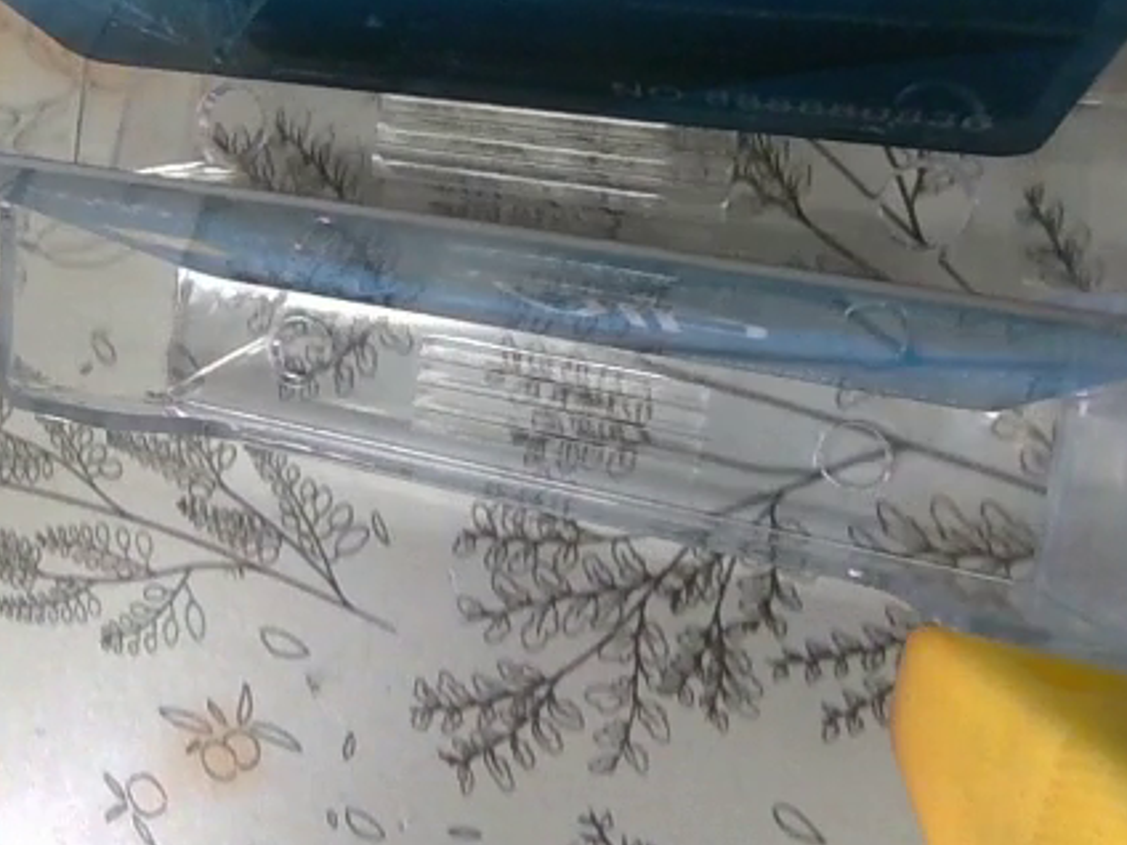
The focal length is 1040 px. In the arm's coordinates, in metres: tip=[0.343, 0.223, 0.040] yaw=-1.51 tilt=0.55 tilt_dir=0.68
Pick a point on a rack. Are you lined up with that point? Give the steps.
Rack: at (578, 413)
Going straight down, the gripper lands at: (513, 604)
Gap right in the image: about 0.007 m
Gap up in the image: about 0.022 m
Image right, in the arm's axes = (cos(yaw), sin(yaw)) = (cos(-1.51), sin(-1.51)) = (0.061, -0.998)
Image up, in the arm's axes = (-sin(yaw), cos(yaw)) = (0.998, 0.061)
Move = gap right * image right + gap up * image up = 0.007 * (0.061, -0.998) + 0.022 * (0.998, 0.061) = (0.022, -0.006) m
New position = tip + move = (0.343, 0.223) + (0.022, -0.006) = (0.365, 0.217) m
Length of the move = sqrt(0.022^2 + (-0.006)^2) = 0.023 m
Lined up (within 0.02 m)? 0.023 >= 0.02, so no
